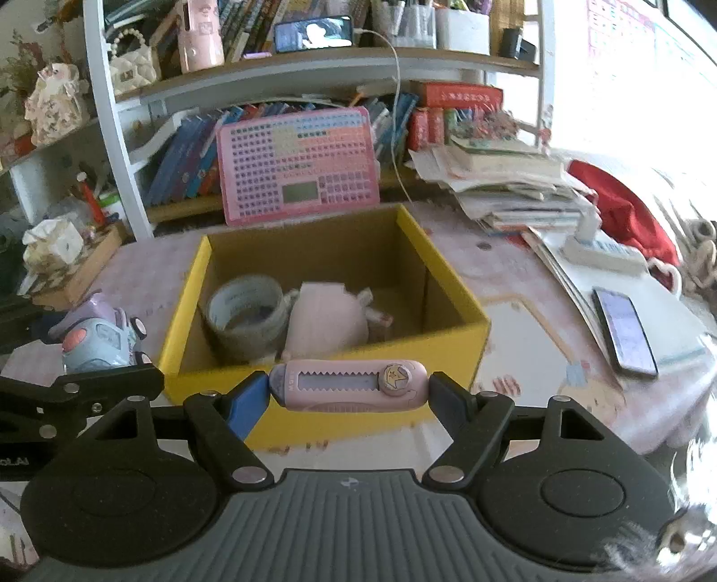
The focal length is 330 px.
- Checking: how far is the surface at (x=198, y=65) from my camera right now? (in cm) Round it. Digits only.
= 47
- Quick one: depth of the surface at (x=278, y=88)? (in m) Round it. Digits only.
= 0.71
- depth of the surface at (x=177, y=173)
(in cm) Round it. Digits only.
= 67
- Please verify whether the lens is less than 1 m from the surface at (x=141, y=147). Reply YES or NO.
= YES.
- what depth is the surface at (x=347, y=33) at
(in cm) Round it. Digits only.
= 49
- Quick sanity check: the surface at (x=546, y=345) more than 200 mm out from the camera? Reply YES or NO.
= YES.
